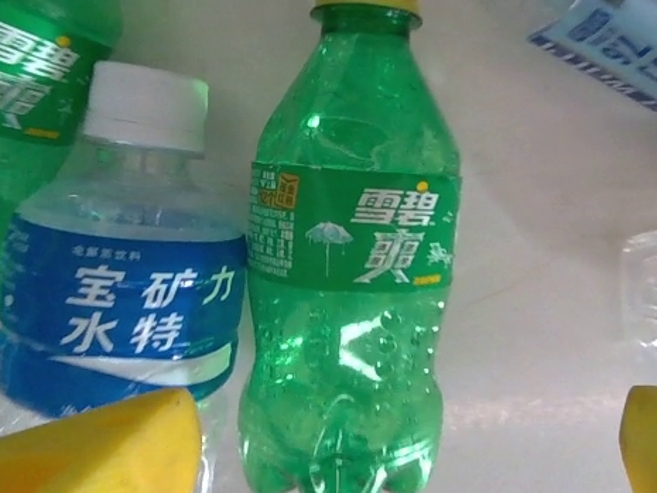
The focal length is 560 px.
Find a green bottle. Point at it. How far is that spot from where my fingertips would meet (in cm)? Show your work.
Where the fingertips would meet: pixel (409, 416), depth ≈ 9.4 cm
Green bottle: pixel (351, 295), depth ≈ 14.0 cm
Ahead = object depth - fingertip depth = 14.0 - 9.4 = 4.6 cm
Right of the fingertips ≈ -1.4 cm
Down from the fingertips ≈ -1.3 cm
Straight-line distance = √(ahead² + right² + down²) = √(4.6² + (-1.4)² + (-1.3)²) = 5.0 cm
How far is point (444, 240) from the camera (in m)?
0.150
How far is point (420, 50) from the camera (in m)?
0.191
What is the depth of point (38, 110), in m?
0.139
